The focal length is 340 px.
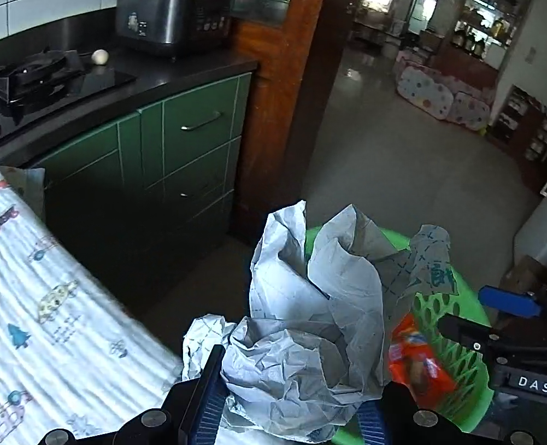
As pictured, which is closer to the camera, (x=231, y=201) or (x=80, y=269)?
(x=80, y=269)

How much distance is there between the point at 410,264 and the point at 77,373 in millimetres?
234

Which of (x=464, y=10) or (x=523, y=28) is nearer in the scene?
(x=523, y=28)

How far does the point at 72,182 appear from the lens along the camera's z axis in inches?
22.13

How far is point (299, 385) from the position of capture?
84mm

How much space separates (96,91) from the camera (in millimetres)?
592

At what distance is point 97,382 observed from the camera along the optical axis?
0.200m

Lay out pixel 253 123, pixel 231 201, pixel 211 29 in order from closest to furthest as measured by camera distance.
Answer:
pixel 211 29 → pixel 253 123 → pixel 231 201

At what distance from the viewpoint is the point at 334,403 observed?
82mm

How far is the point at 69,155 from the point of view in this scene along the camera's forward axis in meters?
0.530

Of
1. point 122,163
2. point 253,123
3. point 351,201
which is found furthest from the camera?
point 351,201

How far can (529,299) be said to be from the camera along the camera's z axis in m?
0.215

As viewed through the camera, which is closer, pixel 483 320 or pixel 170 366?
pixel 170 366

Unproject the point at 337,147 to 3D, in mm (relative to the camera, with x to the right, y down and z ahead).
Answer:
(436, -524, 2259)

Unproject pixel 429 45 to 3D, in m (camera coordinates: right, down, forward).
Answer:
(2.255, -2.744, 4.167)

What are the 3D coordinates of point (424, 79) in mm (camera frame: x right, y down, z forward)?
(1640, -1654, 3276)

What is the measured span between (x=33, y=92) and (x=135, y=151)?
0.969 ft

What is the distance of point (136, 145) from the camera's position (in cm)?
67.6

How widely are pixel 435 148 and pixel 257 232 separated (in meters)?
2.139

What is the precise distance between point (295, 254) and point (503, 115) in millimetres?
4324

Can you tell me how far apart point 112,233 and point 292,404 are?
0.757 m

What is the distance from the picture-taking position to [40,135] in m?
0.460

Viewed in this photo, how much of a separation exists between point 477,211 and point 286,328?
2423 mm
